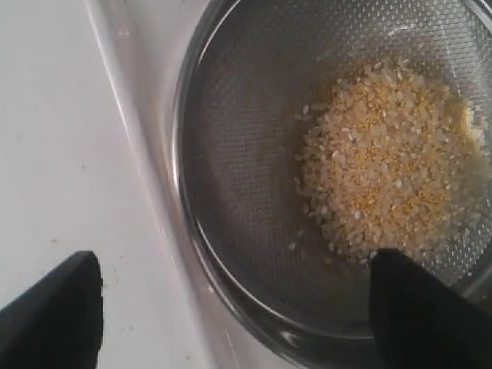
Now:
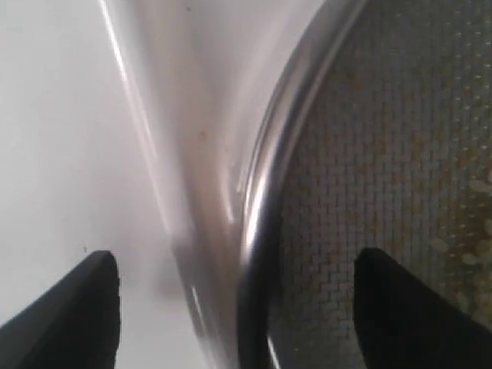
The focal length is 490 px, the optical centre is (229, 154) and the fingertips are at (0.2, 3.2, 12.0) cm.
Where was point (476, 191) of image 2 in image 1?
[297, 120]
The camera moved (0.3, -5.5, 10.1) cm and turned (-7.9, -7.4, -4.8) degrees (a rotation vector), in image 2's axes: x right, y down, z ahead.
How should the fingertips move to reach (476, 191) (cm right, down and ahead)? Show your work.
Match in image 1: (297, 120)
Lens distortion: small
Without the rotation = (297, 120) rotated by (7.9, 7.4, 4.8) degrees = (371, 58)
Disparity in y = 58 - 191 = -133 px
Pixels from centre = 58 - 154 = -96 px
Depth = (focal length * move down - pixels from centre * move ahead) / disparity = (490 * (-5.5) - (-96) * 10.1) / (-133) = (-2695 - (-969.6)) / (-133) = -1725.4 / (-133) = 13.0 cm
Right of the camera = (x - centre x) * depth / focal length = (476 - 229) * 13.0 / 490 = 6.6 cm
Down from the camera = (y - centre y) * depth / focal length = (191 - 154) * 13.0 / 490 = 1.0 cm
From the fingertips = (right, down, depth) - fingertips = (6.6, 1.0, 13.0) - (0.2, 3.2, 12.0) = (6.4, -2.2, 1.0) cm
If I closed now, would that point be between the fingertips? no
